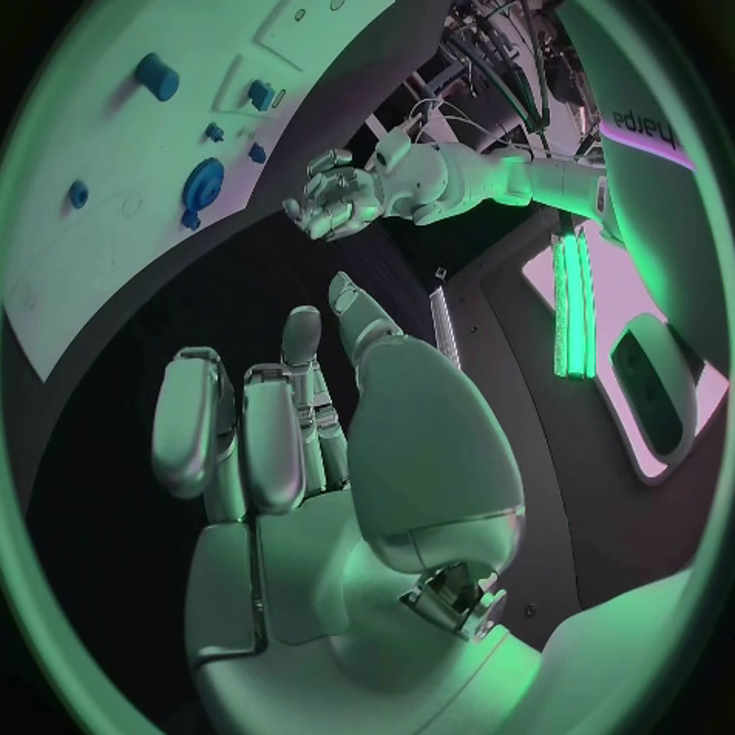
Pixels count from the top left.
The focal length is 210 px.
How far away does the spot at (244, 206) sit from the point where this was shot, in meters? Its depth is about 0.319 meters.
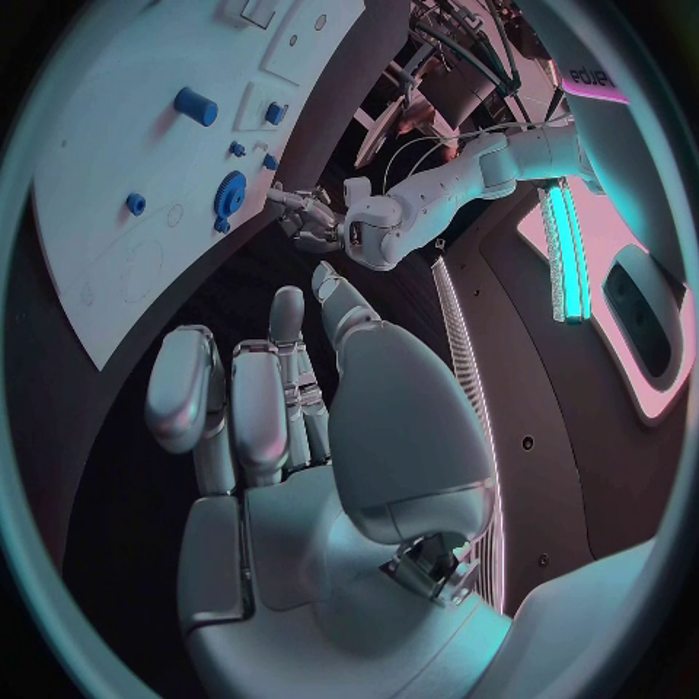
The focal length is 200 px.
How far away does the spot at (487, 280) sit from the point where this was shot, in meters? Its depth is about 1.738 meters.
